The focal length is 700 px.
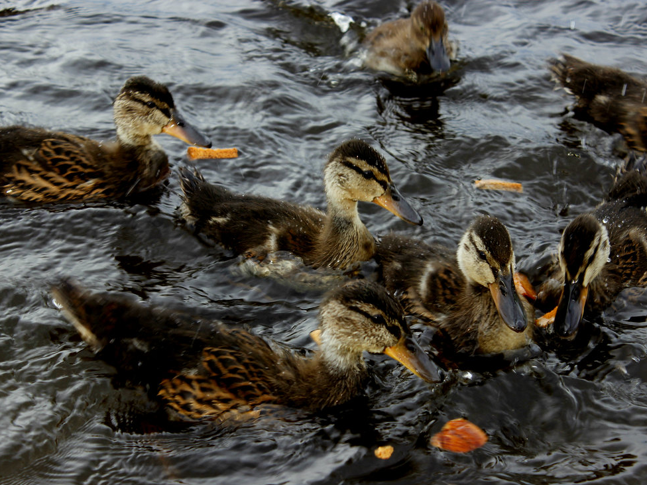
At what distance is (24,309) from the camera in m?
4.06

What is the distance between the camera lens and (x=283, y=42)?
7.61 meters

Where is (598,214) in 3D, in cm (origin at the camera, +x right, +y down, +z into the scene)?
(189, -19, 485)

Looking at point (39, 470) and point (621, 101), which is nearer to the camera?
point (39, 470)

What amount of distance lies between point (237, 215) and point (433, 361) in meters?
1.66

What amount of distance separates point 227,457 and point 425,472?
0.93 metres

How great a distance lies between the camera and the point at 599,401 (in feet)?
12.0

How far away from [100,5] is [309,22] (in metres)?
2.47

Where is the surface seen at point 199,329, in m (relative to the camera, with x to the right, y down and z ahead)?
(-0.65, 0.45, 3.61)

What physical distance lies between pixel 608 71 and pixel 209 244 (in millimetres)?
4008

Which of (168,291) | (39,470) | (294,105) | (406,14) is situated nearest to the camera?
(39,470)

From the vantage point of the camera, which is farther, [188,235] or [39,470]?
[188,235]

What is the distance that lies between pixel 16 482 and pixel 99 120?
3.78 metres

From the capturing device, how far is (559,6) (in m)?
8.32

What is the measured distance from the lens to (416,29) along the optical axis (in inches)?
276

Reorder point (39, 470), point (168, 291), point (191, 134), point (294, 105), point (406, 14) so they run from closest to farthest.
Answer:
point (39, 470), point (168, 291), point (191, 134), point (294, 105), point (406, 14)

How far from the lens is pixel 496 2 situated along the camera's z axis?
8.43 meters

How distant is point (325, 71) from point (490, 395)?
171 inches

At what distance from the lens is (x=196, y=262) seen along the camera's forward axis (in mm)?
4663

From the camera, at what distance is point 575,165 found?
5798 millimetres

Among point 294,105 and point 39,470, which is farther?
point 294,105

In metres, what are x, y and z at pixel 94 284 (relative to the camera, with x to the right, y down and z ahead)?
(-1.44, 0.27, 4.36)

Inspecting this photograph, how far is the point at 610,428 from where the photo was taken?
348cm
